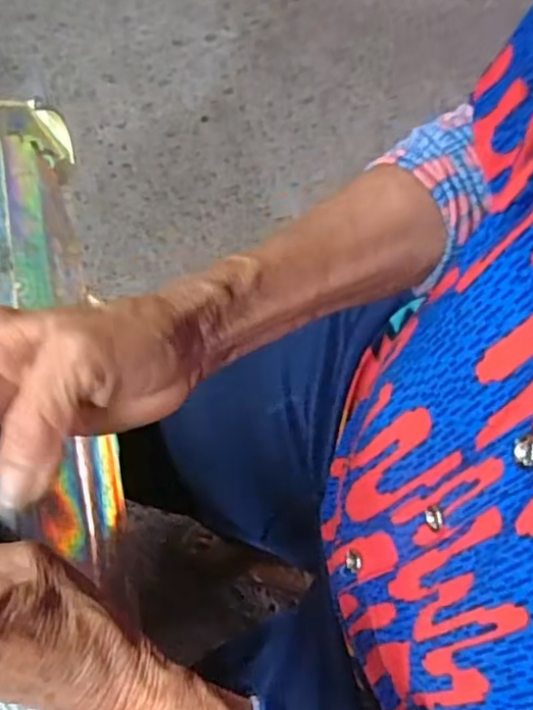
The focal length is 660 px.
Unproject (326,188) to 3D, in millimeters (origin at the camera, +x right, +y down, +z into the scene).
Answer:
(95, -287, 1291)

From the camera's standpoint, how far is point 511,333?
0.26 m

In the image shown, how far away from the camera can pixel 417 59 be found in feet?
4.86

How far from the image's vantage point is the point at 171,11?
4.973 ft

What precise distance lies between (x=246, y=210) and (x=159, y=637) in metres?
0.75

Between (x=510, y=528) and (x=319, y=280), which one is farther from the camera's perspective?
(x=319, y=280)

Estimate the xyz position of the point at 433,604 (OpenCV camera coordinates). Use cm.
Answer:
(6.9, 10.6, 27.9)

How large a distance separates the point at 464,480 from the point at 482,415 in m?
0.03

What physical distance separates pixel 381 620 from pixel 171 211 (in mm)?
1002

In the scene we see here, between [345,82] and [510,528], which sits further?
[345,82]

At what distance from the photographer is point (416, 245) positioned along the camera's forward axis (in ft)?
1.09

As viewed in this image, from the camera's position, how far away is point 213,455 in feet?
1.62

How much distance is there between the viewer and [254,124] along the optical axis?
1.34 m

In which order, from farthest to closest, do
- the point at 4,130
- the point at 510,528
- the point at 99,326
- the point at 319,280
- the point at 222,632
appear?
1. the point at 222,632
2. the point at 4,130
3. the point at 319,280
4. the point at 510,528
5. the point at 99,326

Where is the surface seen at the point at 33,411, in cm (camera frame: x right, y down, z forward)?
(-7.4, 1.8, 20.0)

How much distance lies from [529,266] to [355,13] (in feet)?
4.71

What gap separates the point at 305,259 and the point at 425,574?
14.7 centimetres

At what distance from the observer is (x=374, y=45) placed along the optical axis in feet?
4.87

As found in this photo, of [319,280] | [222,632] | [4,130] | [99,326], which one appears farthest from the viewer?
[222,632]

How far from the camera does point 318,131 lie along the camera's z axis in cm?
135.4

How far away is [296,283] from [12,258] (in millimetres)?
255

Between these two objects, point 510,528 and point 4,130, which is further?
point 4,130

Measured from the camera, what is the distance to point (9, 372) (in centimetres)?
21.5
